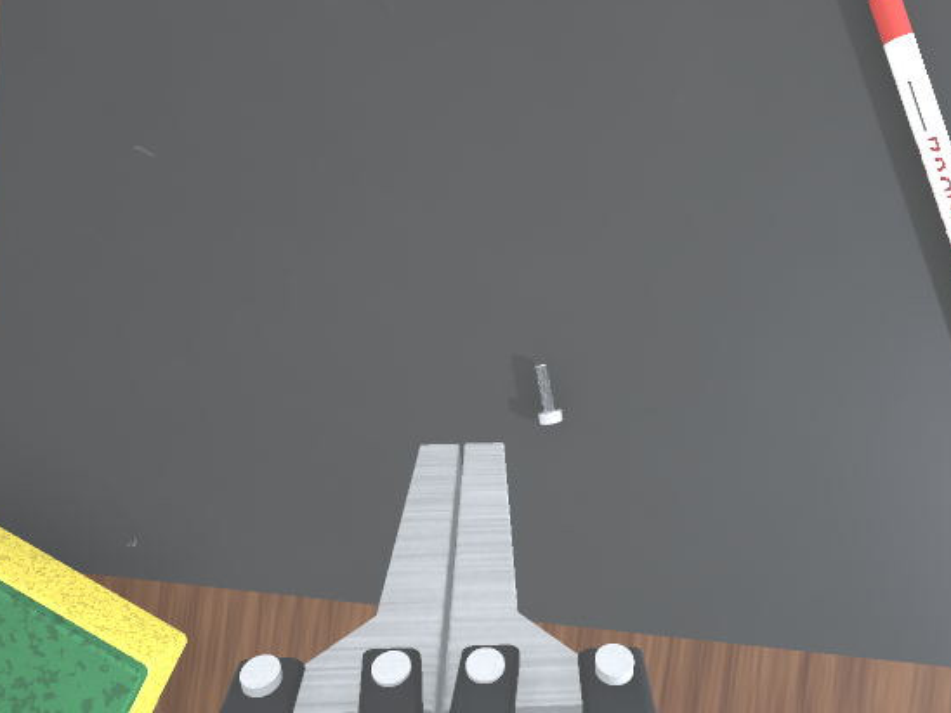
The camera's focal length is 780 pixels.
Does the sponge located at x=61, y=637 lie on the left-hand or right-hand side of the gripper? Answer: left
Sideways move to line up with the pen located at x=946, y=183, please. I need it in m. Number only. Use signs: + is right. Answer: 0.14
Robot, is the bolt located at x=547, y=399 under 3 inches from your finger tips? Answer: no
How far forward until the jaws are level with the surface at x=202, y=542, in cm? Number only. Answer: 10
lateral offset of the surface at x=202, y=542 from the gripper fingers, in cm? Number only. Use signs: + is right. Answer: -10
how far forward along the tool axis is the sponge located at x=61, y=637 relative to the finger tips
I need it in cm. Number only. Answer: 7
